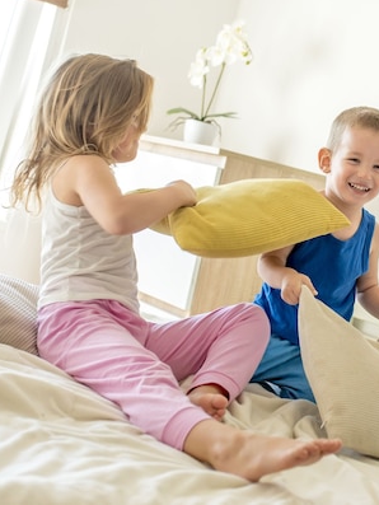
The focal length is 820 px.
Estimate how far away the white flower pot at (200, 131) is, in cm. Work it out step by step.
Opposite edges: (183, 132), (218, 132)
Actual size ≈ 13.6 cm
Apparent size = 218 - 183 = 35 px
Distance = focal length · actual size / apparent size = 820 · 13.6 / 35 = 318.6 cm
